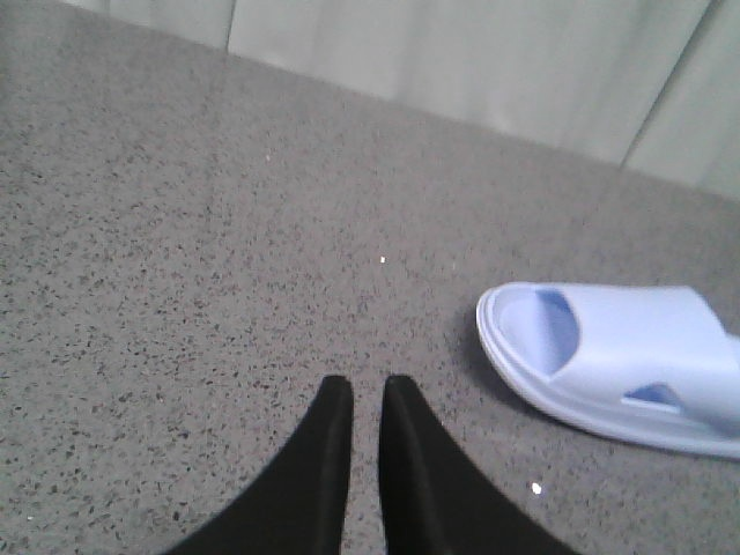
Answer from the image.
<question>How close are the fingertips to the slipper at x=636, y=364, distance-wise in centimetres? Digits only.</question>
<answer>21.6</answer>
